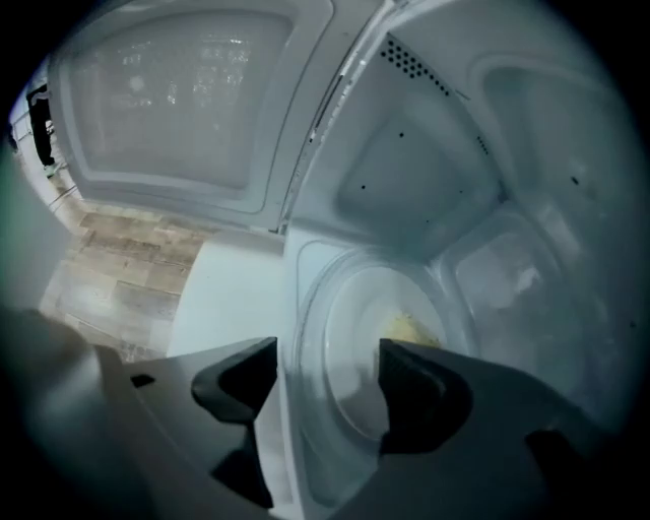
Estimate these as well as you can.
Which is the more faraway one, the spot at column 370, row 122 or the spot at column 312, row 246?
the spot at column 312, row 246
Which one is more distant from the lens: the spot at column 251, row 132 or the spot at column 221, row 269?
the spot at column 221, row 269
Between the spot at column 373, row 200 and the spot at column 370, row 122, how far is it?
~7.3 centimeters
